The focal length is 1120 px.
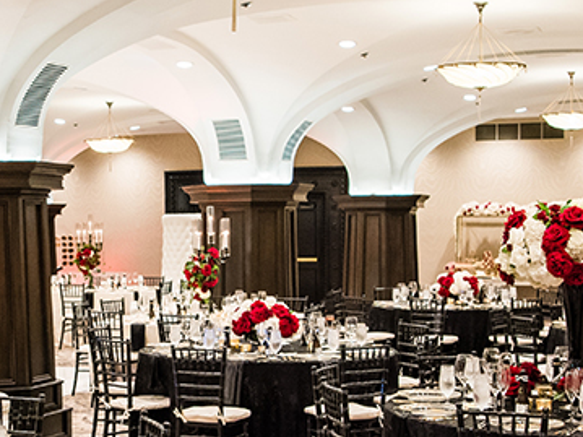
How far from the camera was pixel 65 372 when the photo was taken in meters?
13.6

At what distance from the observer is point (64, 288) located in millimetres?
16603

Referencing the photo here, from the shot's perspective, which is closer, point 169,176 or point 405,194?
point 405,194

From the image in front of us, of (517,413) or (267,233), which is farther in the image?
(267,233)

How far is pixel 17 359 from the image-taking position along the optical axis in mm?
8795

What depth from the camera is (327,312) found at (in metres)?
18.1

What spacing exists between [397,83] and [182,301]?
4210mm

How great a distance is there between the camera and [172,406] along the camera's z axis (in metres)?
8.40

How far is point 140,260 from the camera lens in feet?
77.3

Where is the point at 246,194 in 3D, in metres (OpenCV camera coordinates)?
(-0.59, -0.31, 14.40)

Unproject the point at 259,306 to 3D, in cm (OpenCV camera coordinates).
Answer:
(-24, 64, 818)

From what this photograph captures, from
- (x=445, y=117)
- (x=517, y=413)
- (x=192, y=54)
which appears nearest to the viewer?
(x=517, y=413)

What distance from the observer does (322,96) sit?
13868 millimetres

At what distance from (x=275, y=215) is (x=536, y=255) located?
9.03m

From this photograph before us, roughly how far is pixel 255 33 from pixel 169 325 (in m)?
3.17

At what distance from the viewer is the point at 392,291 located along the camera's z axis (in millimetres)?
18482

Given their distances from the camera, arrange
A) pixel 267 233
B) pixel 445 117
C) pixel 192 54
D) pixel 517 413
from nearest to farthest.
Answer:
1. pixel 517 413
2. pixel 192 54
3. pixel 267 233
4. pixel 445 117

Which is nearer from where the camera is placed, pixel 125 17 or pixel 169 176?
pixel 125 17

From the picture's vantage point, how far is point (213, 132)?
1437cm

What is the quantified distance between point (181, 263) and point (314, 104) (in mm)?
8223

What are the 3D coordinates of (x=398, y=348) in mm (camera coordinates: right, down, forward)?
(898, 1111, 9691)

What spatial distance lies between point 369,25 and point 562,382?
6357 mm

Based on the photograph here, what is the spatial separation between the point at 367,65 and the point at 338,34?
145 cm
